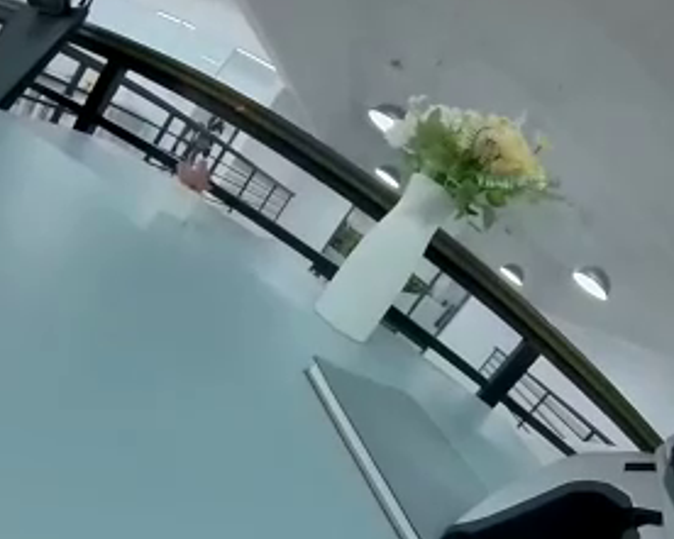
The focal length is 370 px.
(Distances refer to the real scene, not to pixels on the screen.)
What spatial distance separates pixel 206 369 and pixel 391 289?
0.347 m

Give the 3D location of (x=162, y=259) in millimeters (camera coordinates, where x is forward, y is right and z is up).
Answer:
(332, -158, 15)

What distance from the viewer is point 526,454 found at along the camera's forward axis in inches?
23.53

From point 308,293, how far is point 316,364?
29.8 centimetres

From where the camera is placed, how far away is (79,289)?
20.4cm

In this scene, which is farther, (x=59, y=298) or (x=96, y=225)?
(x=96, y=225)

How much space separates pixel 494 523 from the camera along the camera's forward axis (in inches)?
5.38

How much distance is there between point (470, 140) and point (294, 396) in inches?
15.14

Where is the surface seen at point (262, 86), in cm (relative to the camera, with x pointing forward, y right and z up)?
(535.2, -105.0, 263.2)

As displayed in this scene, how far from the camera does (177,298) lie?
10.78 inches

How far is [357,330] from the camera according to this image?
1.686 ft

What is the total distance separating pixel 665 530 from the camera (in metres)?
0.087

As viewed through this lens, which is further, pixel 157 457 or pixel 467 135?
pixel 467 135

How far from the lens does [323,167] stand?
3.087ft

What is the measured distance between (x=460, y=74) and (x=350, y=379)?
4523mm

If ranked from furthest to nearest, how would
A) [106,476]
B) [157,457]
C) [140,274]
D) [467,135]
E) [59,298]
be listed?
[467,135]
[140,274]
[59,298]
[157,457]
[106,476]

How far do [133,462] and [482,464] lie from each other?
1.236 ft

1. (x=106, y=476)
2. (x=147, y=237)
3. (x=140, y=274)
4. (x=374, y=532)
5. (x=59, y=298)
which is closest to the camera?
(x=106, y=476)

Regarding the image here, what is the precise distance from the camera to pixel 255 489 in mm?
138

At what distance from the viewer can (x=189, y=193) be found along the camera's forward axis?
1.662 feet

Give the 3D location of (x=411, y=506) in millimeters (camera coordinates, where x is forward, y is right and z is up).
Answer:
(182, 44, -138)

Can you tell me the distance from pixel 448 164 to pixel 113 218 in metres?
0.379

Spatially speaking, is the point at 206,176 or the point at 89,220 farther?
the point at 206,176
